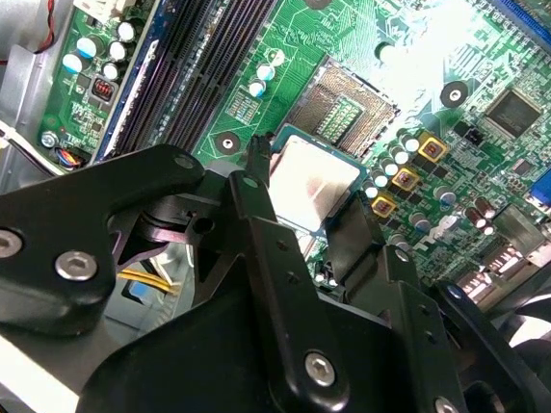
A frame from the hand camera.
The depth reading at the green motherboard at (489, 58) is 162 millimetres.
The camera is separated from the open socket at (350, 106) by 173 millimetres.
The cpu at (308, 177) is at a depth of 145 millimetres.
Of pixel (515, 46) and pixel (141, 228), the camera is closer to pixel (141, 228).
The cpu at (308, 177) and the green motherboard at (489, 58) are 97 millimetres apart.
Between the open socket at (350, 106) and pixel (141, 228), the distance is 112 millimetres.
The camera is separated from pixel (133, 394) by 53 millimetres.
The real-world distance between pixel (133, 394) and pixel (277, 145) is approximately 103 millimetres.
